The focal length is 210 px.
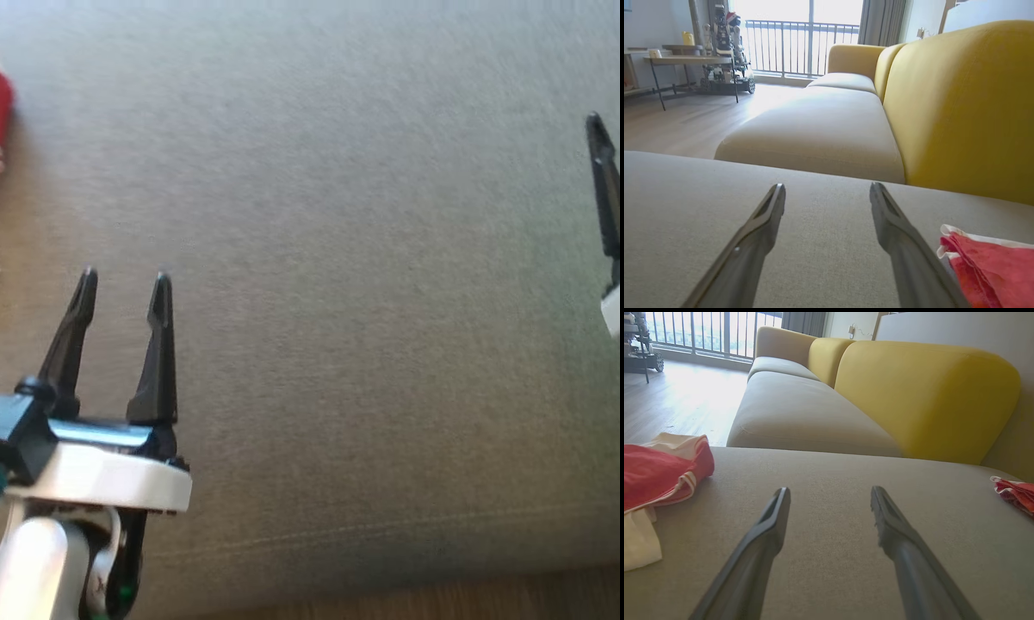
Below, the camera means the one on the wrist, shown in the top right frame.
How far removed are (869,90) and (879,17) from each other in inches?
77.13

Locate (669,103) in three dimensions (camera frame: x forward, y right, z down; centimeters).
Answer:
(213.9, -166.6, -52.8)

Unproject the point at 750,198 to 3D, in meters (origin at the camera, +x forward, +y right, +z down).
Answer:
(0.312, -0.115, 0.066)

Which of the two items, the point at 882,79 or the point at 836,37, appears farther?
the point at 836,37

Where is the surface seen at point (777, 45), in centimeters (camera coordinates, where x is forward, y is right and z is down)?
(341.7, -84.0, -175.2)

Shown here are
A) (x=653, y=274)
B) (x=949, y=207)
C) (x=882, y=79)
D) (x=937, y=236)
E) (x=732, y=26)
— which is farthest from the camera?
(x=732, y=26)

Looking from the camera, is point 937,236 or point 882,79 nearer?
point 937,236

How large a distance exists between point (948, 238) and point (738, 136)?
0.580 meters

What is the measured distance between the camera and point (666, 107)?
79.62 inches

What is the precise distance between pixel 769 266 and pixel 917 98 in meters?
0.572

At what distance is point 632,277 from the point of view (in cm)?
19.2

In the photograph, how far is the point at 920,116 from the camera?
0.551m

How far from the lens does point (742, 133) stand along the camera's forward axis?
0.641 m

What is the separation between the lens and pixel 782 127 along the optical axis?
682 millimetres

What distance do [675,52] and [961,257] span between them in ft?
10.151

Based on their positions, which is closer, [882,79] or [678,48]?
[882,79]

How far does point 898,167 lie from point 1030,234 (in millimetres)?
296

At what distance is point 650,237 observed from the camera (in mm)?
233

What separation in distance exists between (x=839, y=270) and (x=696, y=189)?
0.816ft

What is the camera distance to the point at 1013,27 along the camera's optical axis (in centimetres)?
37.9

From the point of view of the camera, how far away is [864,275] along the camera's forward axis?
0.217m

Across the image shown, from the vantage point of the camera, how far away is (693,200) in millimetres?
299

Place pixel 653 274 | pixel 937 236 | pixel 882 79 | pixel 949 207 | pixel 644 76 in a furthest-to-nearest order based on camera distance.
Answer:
1. pixel 644 76
2. pixel 882 79
3. pixel 949 207
4. pixel 937 236
5. pixel 653 274
